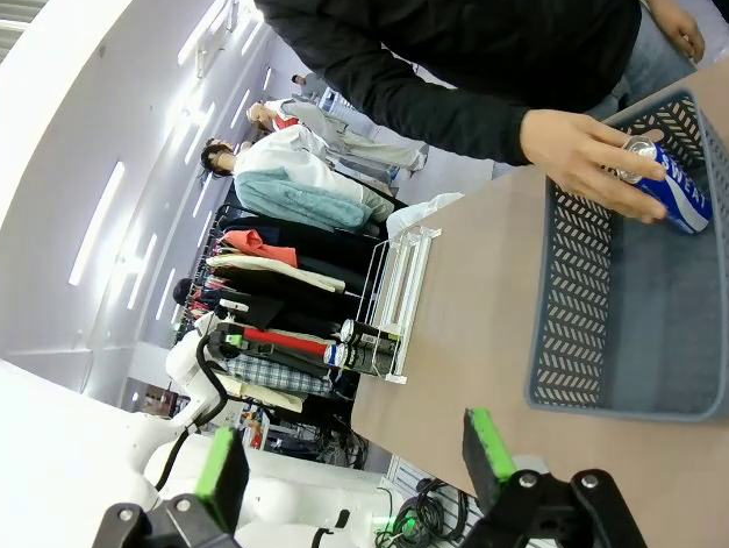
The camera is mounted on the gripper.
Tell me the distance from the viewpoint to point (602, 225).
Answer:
0.49 m
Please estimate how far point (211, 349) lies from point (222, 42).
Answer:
4.51 m
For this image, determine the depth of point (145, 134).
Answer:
3.46 m
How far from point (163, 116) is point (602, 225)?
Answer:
4.21 m
